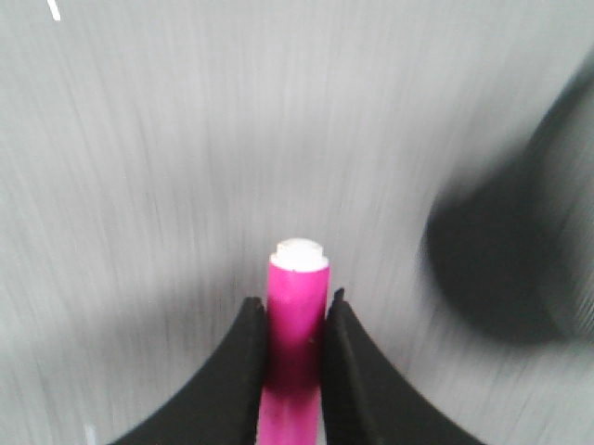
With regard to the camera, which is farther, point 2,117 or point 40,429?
point 2,117

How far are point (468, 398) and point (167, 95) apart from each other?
0.191 meters

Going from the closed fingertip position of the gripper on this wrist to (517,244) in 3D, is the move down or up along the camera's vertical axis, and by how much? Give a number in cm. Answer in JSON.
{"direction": "up", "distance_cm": 2.0}

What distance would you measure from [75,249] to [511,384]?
196 millimetres

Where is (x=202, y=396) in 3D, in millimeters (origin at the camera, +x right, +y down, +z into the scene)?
(-15, 30, 72)

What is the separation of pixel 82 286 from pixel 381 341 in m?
0.129

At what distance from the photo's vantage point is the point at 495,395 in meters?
0.199

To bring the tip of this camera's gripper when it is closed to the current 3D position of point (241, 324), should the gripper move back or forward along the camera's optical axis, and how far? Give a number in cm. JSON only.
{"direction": "back", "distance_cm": 1.9}

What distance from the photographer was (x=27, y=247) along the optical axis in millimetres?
194

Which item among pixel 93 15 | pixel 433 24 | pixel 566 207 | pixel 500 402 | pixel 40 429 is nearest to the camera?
pixel 566 207

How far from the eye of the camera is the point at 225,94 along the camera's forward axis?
0.221m

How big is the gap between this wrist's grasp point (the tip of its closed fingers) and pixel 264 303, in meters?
0.084

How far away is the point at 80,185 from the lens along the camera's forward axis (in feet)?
0.665

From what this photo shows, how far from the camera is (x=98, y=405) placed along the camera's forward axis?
18.1 cm

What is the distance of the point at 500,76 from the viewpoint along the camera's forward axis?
0.243 metres

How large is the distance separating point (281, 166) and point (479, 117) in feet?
0.347

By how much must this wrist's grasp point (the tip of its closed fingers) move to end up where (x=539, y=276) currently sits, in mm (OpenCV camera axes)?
(75, -11, 26)

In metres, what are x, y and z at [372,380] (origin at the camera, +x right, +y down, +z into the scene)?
(0.013, 0.030, 0.078)

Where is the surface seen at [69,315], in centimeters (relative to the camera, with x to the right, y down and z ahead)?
(-9.3, 4.5, 18.8)

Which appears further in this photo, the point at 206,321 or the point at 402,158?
the point at 402,158

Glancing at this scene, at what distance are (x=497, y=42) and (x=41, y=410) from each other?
0.273 m

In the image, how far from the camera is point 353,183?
0.218 m

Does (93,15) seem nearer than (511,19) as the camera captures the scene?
Yes

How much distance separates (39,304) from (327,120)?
0.149 m

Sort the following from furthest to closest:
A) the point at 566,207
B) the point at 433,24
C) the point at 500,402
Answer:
the point at 433,24 → the point at 500,402 → the point at 566,207

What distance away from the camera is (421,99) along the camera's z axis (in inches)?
9.17

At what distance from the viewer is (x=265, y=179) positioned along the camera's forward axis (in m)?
0.213
